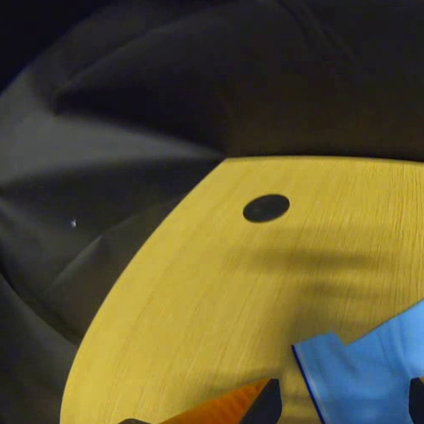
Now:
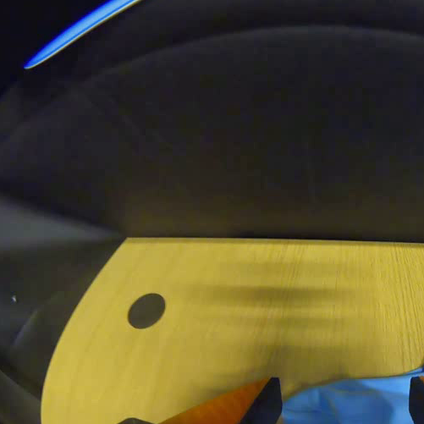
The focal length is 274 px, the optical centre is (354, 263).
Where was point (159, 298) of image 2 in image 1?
[281, 197]
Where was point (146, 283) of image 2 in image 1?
[258, 190]
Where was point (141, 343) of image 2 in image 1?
[263, 235]
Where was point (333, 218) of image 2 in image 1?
out of view
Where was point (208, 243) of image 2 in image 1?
[326, 160]
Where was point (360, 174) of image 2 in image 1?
out of view
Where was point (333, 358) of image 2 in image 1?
out of view
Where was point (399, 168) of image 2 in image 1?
out of view
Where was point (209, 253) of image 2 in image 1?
[329, 167]
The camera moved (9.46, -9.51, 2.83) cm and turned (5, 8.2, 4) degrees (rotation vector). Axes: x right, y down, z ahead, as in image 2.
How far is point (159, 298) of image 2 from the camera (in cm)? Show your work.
Match in image 1: (281, 197)
Lens distortion: too large to triangulate
Estimated depth ≈ 25.9 cm
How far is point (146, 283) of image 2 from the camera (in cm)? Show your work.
Match in image 1: (258, 190)
Lens distortion: too large to triangulate
Estimated depth ≈ 27.2 cm
